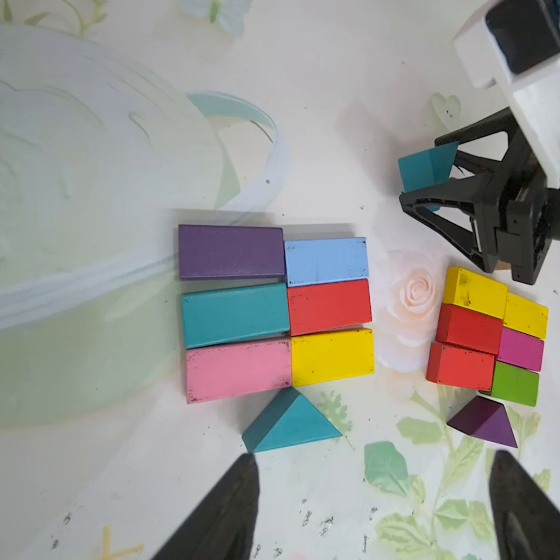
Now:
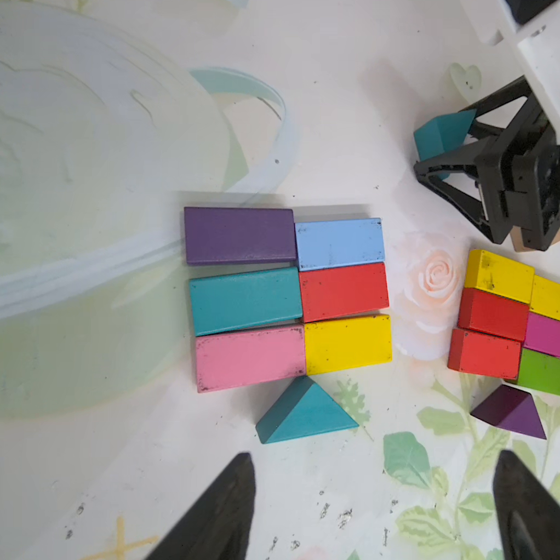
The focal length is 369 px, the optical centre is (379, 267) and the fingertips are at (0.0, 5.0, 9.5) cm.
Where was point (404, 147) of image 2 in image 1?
[388, 170]
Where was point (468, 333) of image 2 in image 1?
[446, 347]
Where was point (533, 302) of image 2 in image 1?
[507, 317]
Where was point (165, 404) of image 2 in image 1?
[155, 414]
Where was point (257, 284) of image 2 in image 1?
[247, 298]
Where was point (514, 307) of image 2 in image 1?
[489, 322]
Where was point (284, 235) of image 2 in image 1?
[274, 253]
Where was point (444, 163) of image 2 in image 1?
[434, 196]
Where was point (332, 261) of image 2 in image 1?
[319, 278]
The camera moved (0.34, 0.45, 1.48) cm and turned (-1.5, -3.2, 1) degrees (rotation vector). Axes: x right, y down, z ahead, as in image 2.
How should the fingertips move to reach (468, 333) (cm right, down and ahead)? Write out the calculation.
In image 1: (446, 347)
Lens distortion: small
Corrected for the turn = (446, 347) rotated by (1.5, 3.2, -1) degrees = (468, 336)
Disparity in y = 336 − 333 = 3 px, too small to triangulate
Estimated depth ≈ 28.2 cm
Right of the camera ≈ 6.9 cm
Down from the camera ≈ 4.8 cm
Offset = (right, down, depth) − fingertips = (6.9, 4.8, 28.2) − (0.0, 5.0, 9.5) = (6.9, -0.2, 18.7) cm
Is that point where the fingertips would close? no
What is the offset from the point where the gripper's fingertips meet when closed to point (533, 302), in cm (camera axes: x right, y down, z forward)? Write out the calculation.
In image 1: (507, 317)
Lens distortion: small
Corrected for the turn = (507, 317) rotated by (1.5, 3.2, -1) degrees = (531, 306)
Disparity in y = 306 − 302 = 4 px, too small to triangulate
Estimated depth ≈ 31.4 cm
Right of the camera ≈ 13.2 cm
Down from the camera ≈ 2.8 cm
Offset = (right, down, depth) − fingertips = (13.2, 2.8, 31.4) − (0.0, 5.0, 9.5) = (13.2, -2.2, 21.9) cm
Is that point where the fingertips would close? no
